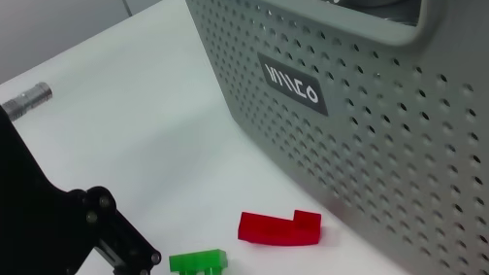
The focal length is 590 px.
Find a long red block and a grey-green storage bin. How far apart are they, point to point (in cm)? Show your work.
Long red block: pixel (263, 229), depth ≈ 34.9 cm
Grey-green storage bin: pixel (379, 127), depth ≈ 24.5 cm
Gap across the image ≈ 7.4 cm
Depth gap = 34.9 − 24.5 = 10.4 cm
Distance = √(gap across the image² + depth gap²) = √(7.4² + 10.4²) = 12.8 cm
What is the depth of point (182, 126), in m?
0.485
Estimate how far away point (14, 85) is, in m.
0.667
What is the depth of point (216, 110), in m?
0.487
